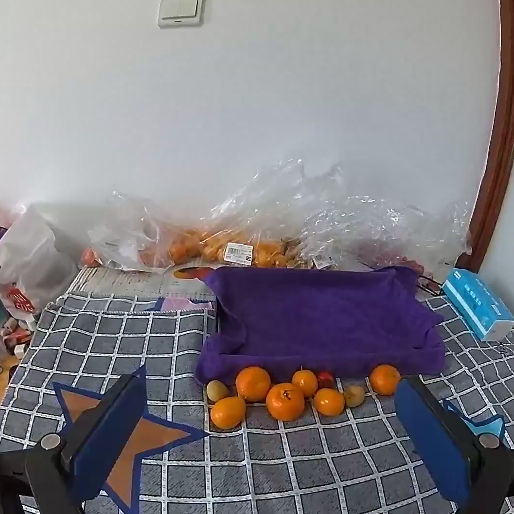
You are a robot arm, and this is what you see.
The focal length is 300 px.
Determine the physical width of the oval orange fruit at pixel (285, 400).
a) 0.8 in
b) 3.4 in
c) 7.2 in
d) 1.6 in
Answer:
d)
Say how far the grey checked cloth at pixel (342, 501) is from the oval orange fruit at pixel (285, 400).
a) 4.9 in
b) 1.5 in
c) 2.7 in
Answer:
a)
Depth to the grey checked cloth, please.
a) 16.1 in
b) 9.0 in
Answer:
b)
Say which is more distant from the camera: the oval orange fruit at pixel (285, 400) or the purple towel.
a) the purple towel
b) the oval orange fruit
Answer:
a)
